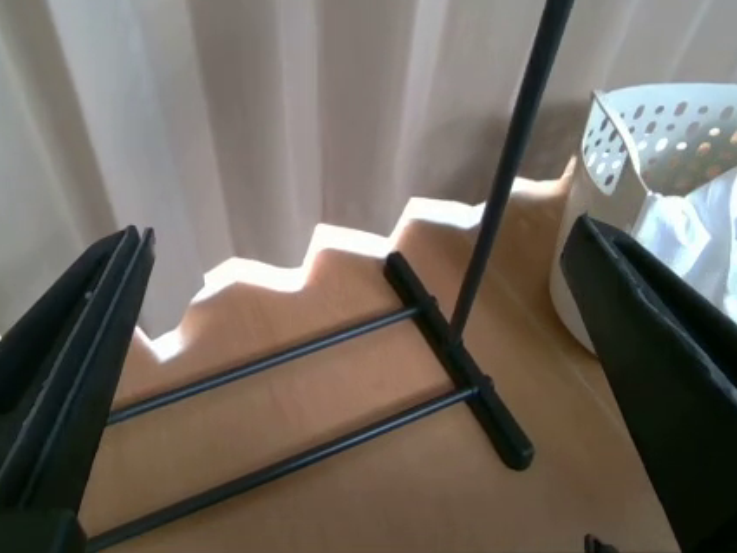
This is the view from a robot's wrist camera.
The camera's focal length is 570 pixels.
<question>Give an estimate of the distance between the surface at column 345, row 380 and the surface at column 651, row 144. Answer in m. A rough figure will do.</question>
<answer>0.62m</answer>
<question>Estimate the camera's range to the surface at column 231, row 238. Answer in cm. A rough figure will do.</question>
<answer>94cm</answer>
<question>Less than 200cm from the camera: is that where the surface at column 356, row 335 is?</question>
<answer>Yes</answer>
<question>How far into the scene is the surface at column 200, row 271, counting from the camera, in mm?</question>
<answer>906mm</answer>
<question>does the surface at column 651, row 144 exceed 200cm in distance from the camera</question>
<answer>No</answer>
